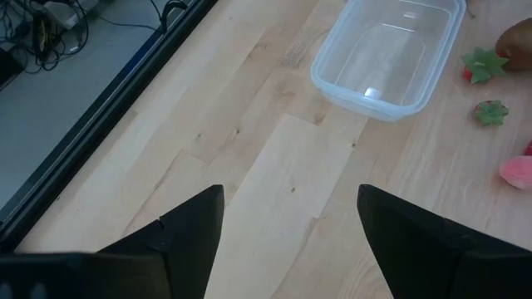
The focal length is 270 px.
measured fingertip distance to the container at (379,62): 297 millimeters
